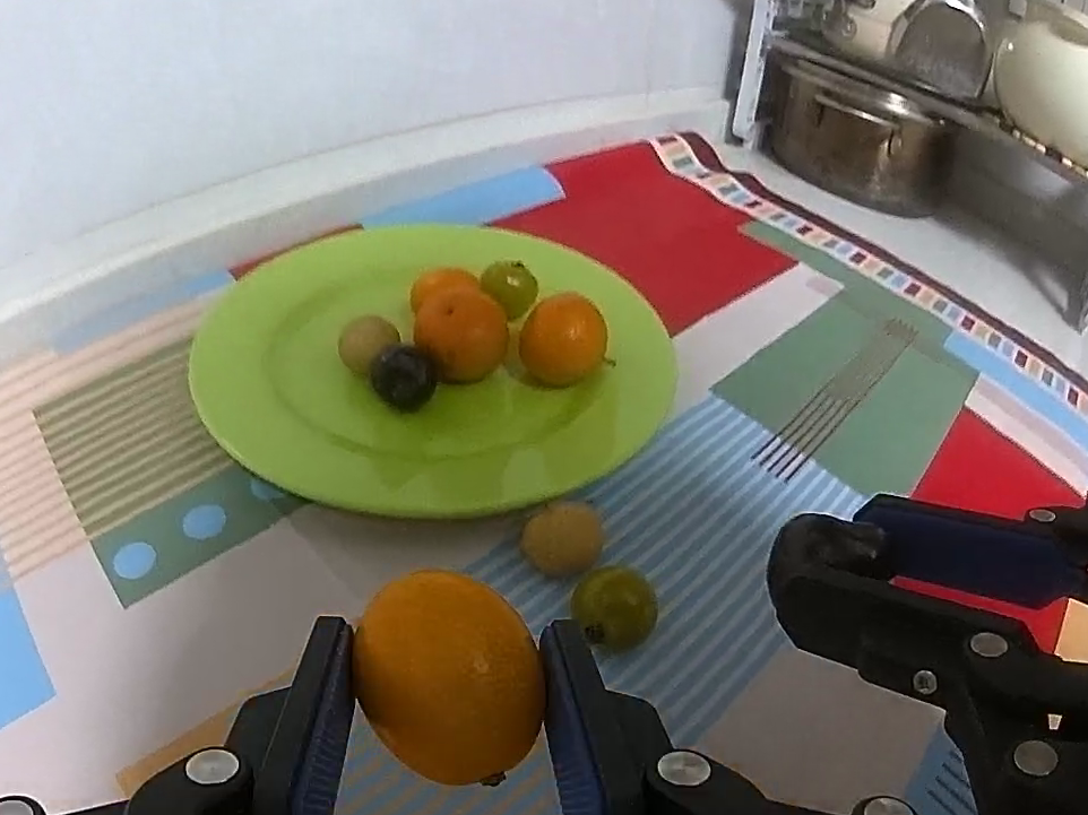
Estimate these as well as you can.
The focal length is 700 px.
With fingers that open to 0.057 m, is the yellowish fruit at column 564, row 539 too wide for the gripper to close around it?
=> No
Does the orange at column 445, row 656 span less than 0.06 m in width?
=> Yes
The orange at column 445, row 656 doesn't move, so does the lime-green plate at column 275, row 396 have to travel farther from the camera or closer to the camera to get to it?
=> closer
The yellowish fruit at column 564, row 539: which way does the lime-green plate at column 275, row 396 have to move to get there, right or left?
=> right
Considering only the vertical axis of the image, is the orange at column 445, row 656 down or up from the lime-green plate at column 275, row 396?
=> down
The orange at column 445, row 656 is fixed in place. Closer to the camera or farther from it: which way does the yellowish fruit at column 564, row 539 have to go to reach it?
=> closer
